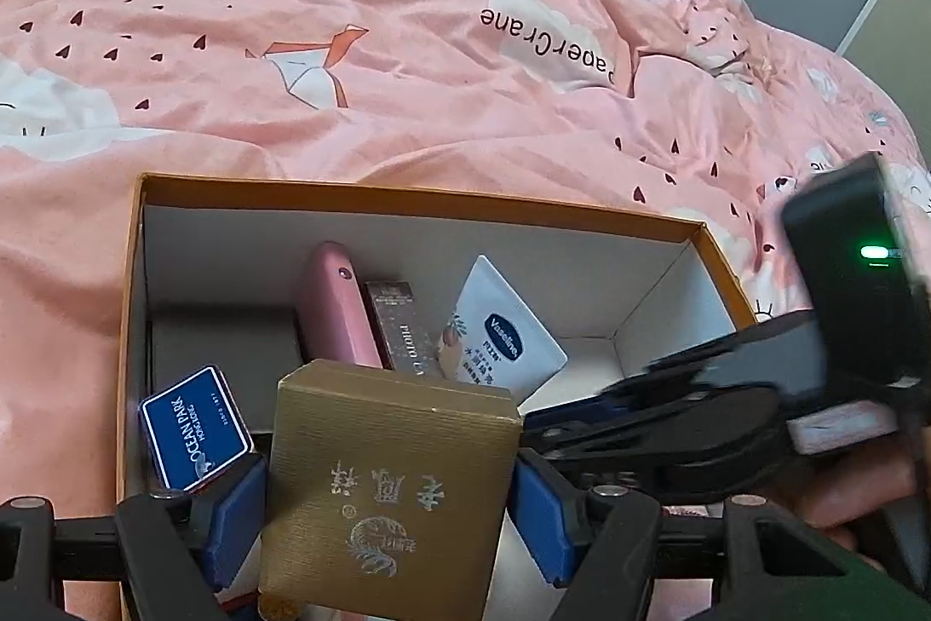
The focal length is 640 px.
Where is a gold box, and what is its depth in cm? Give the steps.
Position in the image: (390, 468)
Edge pixels: (270, 472), (503, 514)
Apparent size = sqrt((503 - 270)^2 + (514 - 472)^2) = 237 px
Actual size ≈ 4.9 cm
Distance = focal length * actual size / apparent size = 640 * 4.9 / 237 = 13.2 cm
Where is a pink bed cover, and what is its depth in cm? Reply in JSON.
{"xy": [310, 11], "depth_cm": 50.9}
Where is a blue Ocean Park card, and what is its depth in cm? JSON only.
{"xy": [192, 422], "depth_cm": 22.8}
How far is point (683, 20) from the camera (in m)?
0.833
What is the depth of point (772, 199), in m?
0.536
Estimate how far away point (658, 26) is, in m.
0.679
